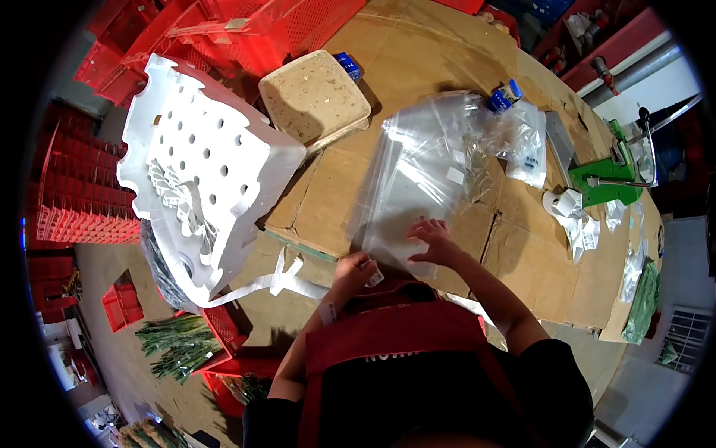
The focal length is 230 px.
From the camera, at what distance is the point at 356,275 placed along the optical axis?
16.37 inches

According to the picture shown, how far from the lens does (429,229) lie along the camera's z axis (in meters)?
0.519

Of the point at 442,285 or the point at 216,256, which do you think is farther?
the point at 442,285

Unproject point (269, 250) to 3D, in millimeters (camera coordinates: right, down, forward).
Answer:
(-700, 173, 1381)

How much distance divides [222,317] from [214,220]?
1101 mm

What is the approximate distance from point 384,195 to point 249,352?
1581mm

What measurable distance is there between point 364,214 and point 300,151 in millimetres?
219

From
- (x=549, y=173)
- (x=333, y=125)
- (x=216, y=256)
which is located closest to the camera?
(x=216, y=256)

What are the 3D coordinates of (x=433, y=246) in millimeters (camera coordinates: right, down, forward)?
(125, 47, 487)

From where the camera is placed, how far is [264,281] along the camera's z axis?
67.3 cm

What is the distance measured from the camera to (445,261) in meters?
0.476

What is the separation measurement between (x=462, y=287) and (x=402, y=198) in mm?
282

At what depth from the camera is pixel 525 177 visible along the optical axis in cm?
56.2

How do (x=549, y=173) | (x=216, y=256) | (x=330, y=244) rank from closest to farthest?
(x=216, y=256) < (x=330, y=244) < (x=549, y=173)

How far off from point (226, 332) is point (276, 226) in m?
1.161

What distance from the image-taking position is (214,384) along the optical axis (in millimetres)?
955

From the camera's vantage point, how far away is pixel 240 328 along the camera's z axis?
4.121 feet

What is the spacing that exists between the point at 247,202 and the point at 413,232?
1.193 feet

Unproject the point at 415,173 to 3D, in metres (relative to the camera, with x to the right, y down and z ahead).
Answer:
(0.101, -0.131, 0.581)

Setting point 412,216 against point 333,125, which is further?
point 412,216

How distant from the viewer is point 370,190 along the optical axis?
565mm

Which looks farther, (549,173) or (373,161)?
(549,173)

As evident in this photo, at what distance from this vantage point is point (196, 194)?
19.34 inches
